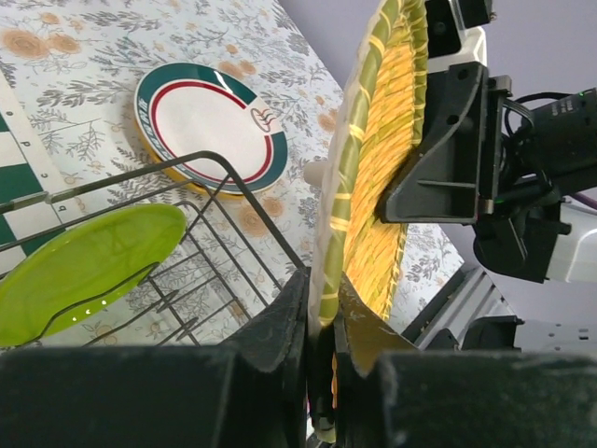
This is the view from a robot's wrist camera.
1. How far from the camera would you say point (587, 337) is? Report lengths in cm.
Its depth is about 38.0 cm.
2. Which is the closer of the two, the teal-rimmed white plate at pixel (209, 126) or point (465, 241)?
The teal-rimmed white plate at pixel (209, 126) is in front.
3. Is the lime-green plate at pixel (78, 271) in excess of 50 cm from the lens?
nope
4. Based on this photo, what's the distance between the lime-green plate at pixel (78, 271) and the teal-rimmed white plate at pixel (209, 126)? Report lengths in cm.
The distance is about 29.8 cm.
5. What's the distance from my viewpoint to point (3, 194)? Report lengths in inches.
Estimated at 14.6 in.
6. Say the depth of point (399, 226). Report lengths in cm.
The depth is 23.7 cm.
